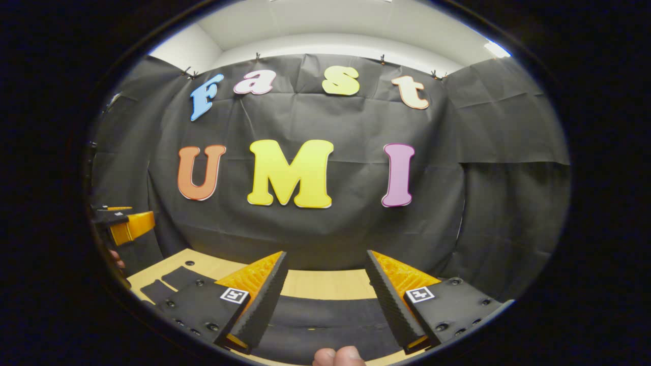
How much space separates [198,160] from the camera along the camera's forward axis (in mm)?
592

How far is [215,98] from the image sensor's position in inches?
23.74

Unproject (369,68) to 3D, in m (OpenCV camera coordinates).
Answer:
(0.273, -0.853, 0.744)

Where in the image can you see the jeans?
(325, 313)

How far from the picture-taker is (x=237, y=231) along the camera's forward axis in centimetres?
60.0

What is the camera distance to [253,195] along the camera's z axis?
634 mm

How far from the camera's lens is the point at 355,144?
2.298ft

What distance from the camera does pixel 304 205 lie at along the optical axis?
2.144ft

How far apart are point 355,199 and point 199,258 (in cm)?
79.5

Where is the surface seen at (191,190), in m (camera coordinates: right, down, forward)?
(-0.642, 0.018, 0.580)

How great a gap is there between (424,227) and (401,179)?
1.014ft

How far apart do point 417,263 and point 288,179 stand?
812 mm

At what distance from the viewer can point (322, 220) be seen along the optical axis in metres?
0.646

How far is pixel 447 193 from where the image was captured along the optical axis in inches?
27.85

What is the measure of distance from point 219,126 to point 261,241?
2.081 feet
